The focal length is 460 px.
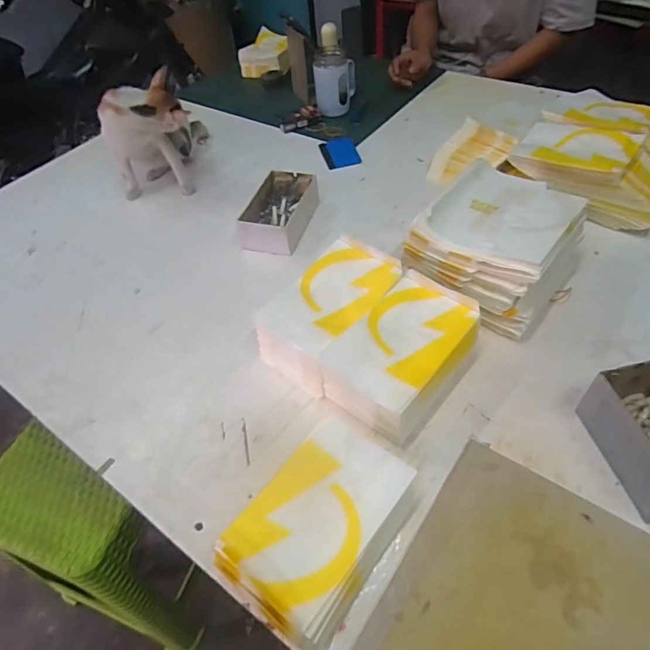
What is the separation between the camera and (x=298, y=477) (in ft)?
1.55

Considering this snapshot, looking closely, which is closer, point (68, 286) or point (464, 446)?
point (464, 446)

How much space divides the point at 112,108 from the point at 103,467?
60.8 cm

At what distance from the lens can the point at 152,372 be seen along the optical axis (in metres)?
0.65

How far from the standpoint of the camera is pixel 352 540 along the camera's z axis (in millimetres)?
424

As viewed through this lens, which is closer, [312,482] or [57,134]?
[312,482]

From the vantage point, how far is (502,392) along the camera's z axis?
0.58 meters

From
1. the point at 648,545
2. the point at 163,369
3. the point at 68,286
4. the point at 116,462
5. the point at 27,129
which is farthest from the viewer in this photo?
the point at 27,129

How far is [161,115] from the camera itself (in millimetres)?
801

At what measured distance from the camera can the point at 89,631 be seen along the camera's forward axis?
103.5cm

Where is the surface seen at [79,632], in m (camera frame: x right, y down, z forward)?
(-0.553, 0.695, 1.035)

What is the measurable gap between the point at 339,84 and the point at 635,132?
1.966ft

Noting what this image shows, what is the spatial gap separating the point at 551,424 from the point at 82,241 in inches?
33.21

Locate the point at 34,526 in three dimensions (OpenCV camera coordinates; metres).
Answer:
(-0.465, 0.322, 0.733)

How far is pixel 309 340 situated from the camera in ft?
1.81

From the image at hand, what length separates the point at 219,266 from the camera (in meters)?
0.78

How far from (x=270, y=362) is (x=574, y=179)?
560 millimetres

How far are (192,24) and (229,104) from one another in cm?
161.1

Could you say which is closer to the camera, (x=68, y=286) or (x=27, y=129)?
(x=68, y=286)

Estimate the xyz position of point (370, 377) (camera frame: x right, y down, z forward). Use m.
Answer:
(0.052, 0.060, 0.515)

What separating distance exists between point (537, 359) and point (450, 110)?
0.69 m

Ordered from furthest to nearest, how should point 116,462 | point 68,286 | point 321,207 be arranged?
point 321,207
point 68,286
point 116,462

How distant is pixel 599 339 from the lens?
61.9 cm
